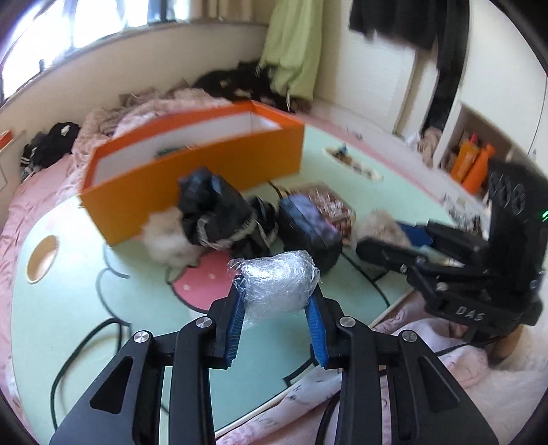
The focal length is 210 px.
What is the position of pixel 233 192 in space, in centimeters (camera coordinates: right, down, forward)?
(-2.4, -2.2, 12.3)

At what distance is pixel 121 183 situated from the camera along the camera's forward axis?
0.411ft

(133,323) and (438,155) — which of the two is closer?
(133,323)

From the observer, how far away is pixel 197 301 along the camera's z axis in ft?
0.448

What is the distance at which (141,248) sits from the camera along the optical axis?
0.536 ft

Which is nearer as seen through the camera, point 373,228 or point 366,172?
point 373,228

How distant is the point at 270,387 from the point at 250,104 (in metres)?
0.320

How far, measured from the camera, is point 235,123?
0.270 metres

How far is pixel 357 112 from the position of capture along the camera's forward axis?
84.8 centimetres

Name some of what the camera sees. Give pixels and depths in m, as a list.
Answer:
- white fluffy ball (168, 240): 0.141 m

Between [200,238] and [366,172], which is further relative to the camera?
[366,172]

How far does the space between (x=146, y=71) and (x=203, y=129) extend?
116.6 cm

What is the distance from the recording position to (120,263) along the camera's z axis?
15.0cm

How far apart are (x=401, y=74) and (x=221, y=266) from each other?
3.142 feet

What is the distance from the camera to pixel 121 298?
5.08 inches

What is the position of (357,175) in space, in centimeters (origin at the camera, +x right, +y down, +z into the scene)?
(11.0, -7.0, 25.6)

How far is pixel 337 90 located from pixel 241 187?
101.4 cm

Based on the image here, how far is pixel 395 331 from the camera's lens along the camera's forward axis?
121mm
